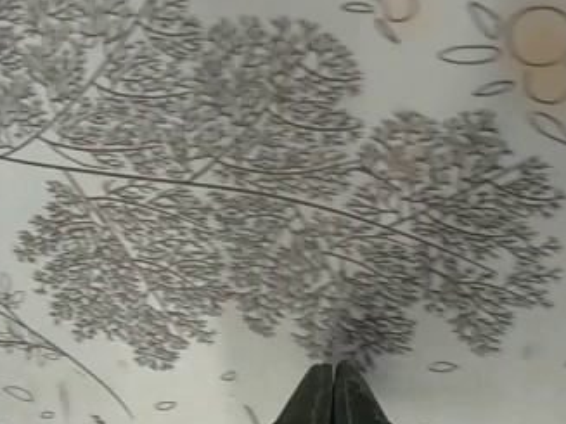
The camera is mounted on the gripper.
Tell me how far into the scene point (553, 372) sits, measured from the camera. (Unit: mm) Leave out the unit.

132

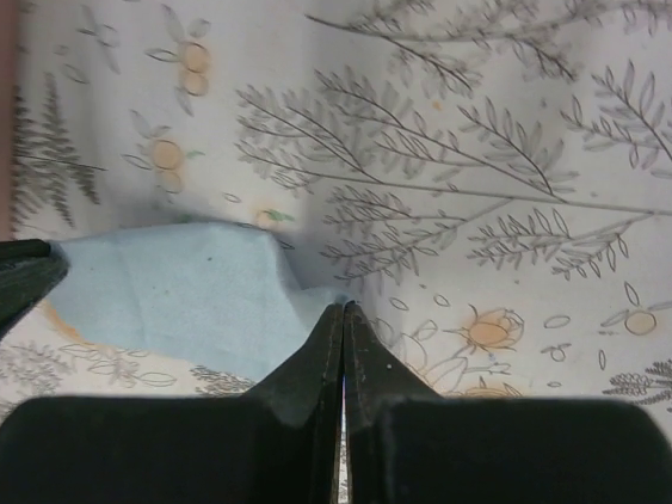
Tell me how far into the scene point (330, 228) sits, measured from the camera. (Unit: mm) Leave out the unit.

166

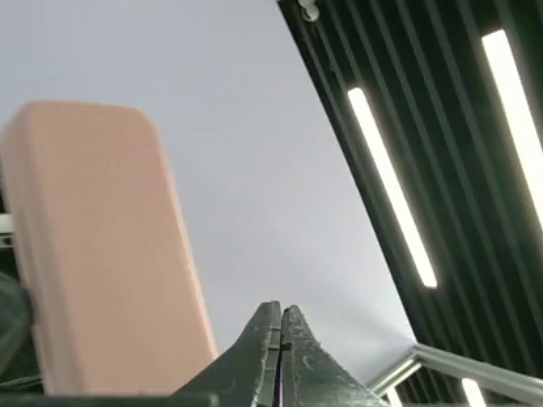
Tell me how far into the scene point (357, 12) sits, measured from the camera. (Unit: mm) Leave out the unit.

2374

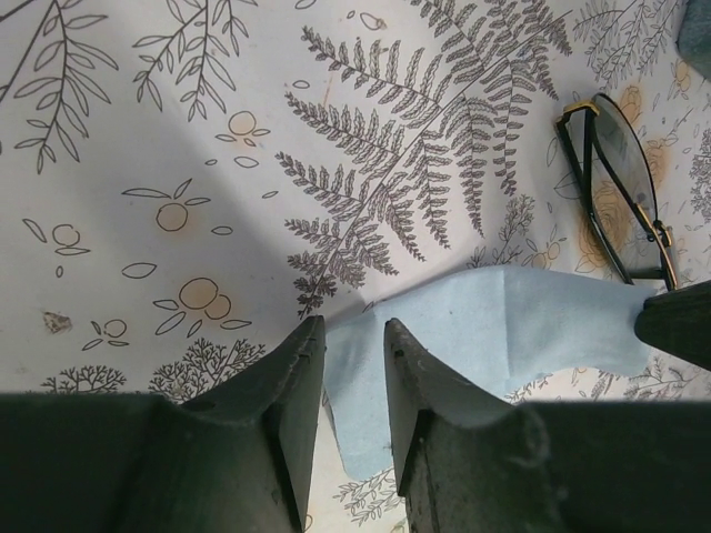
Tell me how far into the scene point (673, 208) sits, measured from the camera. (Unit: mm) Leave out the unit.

244

